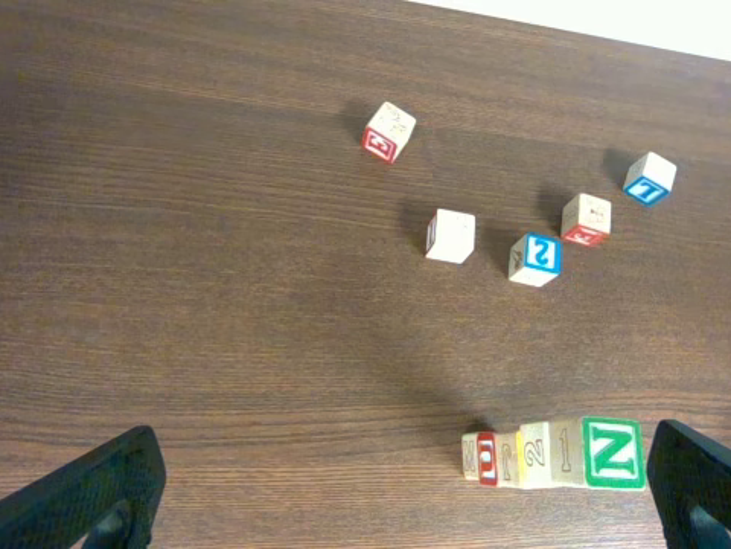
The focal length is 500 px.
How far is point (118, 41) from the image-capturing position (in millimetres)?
419

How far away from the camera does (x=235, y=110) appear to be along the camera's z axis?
1.356 ft

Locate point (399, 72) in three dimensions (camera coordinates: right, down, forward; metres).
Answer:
(0.032, -0.186, 0.454)

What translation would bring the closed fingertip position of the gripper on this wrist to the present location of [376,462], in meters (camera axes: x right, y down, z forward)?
(0.001, 0.094, 0.242)

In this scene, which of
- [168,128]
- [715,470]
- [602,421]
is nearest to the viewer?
[715,470]

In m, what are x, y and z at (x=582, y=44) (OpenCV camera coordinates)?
(0.232, -0.245, 0.508)

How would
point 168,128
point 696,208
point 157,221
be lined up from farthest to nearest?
point 696,208 > point 168,128 > point 157,221

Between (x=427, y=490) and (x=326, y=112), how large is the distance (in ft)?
1.016

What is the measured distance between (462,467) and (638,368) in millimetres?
175

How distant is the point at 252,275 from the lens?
1.210ft

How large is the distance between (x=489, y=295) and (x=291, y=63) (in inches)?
10.37

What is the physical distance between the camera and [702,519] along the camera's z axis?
77 millimetres

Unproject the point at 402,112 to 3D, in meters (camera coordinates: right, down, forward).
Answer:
(0.031, -0.132, 0.400)

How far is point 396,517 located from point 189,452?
141mm

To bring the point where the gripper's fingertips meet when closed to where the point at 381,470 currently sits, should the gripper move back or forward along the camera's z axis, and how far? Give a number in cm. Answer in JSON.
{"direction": "forward", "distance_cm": 24.0}

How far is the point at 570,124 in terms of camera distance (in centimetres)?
46.7

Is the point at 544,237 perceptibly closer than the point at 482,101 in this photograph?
Yes

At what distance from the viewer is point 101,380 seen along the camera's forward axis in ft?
1.084

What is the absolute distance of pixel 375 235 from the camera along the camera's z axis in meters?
0.394

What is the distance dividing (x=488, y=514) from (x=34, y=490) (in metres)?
0.324

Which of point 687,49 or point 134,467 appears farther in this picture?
point 687,49

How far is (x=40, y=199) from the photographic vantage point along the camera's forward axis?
0.365 m

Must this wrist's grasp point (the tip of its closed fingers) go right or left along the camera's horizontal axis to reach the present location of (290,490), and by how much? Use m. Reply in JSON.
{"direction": "left", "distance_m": 0.056}

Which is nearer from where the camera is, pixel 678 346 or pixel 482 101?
pixel 678 346

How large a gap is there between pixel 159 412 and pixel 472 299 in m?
0.236

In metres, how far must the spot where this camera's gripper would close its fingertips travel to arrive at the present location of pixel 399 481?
0.263

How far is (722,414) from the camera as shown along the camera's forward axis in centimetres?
38.7
